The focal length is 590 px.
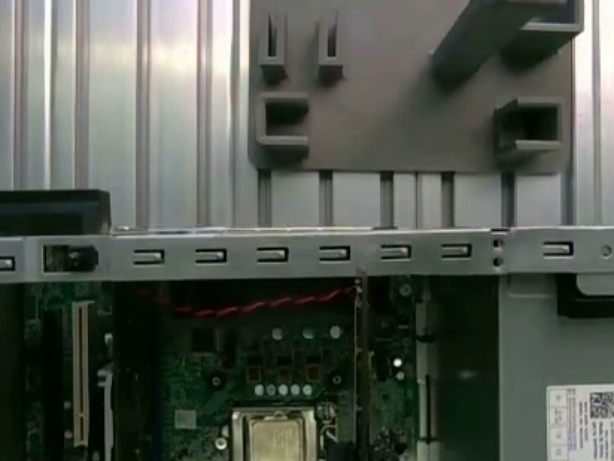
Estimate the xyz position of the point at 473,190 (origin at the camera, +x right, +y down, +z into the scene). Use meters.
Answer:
(0.107, -0.026, 0.379)

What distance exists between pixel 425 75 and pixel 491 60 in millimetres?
44

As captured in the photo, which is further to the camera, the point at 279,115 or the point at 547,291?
the point at 279,115

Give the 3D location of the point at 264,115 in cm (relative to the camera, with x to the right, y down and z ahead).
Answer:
(-2.4, -6.6, 34.3)

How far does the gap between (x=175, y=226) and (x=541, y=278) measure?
235 millimetres

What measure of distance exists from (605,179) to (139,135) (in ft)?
1.00

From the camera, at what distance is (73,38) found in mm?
383

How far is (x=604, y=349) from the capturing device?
22.5 centimetres

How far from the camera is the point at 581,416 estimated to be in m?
0.23

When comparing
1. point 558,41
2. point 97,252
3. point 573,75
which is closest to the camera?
point 97,252

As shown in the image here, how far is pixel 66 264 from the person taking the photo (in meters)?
0.21

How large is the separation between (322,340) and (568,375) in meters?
0.17

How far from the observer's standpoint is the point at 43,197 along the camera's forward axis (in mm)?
246

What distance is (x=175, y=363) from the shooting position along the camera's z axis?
369 mm

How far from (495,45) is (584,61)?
10.2 cm

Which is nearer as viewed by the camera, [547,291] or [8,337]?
[547,291]

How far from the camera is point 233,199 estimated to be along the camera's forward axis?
381mm

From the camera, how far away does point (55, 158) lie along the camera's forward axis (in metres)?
0.38

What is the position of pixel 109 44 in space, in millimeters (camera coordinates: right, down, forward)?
(-127, -120, 383)

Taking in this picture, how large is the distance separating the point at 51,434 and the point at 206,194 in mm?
175

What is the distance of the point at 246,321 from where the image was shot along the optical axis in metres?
0.37

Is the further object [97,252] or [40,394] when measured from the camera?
[40,394]

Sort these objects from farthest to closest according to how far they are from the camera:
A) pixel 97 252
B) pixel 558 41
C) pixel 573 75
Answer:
1. pixel 573 75
2. pixel 558 41
3. pixel 97 252
